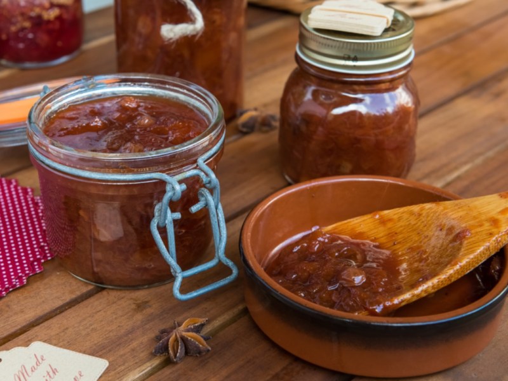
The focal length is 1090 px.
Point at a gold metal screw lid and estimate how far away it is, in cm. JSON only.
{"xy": [357, 47], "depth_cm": 63.6}
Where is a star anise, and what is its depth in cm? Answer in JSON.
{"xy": [183, 340], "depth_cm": 56.6}
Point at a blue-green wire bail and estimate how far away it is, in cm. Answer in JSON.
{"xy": [167, 216], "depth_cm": 56.4}
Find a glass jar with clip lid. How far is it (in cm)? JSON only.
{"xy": [132, 179], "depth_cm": 56.9}
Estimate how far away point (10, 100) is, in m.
0.730
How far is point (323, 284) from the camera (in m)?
0.573
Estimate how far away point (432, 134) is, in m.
0.790
